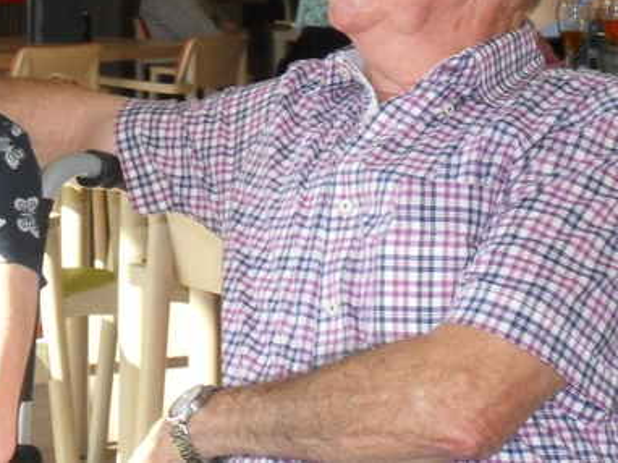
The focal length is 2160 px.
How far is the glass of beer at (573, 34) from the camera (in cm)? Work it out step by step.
Endpoints: (570, 2), (574, 67)
Actual size ~ 17.0 cm
Size in the image = sqrt((574 - 570)**2 + (67 - 2)**2) = 65 px
Depth = focal length * actual size / size in the image = 2160 * 17.0 / 65 = 564.9 cm
